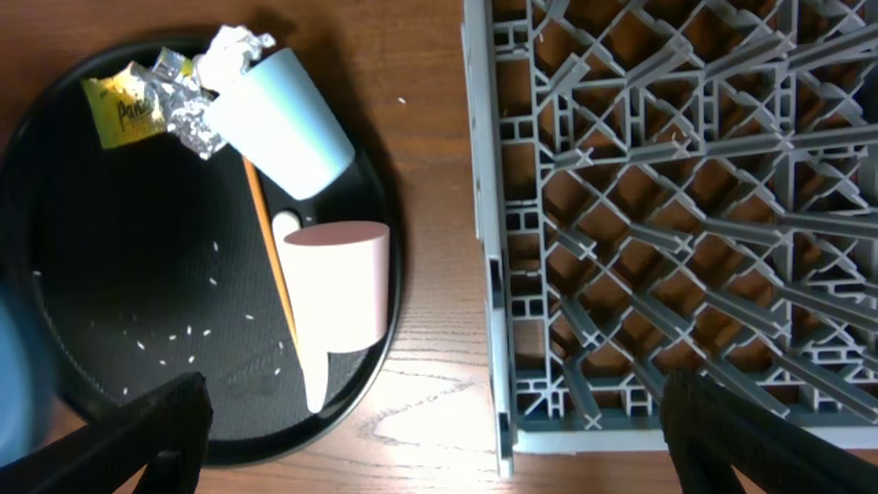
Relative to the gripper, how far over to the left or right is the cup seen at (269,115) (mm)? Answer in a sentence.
To line the gripper up with the cup seen at (269,115), it needs to move 108 mm left.

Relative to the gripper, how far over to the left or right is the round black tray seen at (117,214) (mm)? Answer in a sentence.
To line the gripper up with the round black tray seen at (117,214), it needs to move 277 mm left.

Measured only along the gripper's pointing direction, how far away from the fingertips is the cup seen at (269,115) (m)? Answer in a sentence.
The along-axis distance from the fingertips to the cup seen at (269,115) works out to 0.221 m.

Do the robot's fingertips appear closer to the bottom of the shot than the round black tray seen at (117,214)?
Yes.

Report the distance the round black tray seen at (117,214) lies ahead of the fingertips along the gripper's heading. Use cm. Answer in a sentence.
Counting only the direction the gripper points, the round black tray seen at (117,214) is ahead of the jaw tips by 28.4 cm.

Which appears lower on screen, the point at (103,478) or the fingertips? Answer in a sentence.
The point at (103,478) is lower in the image.

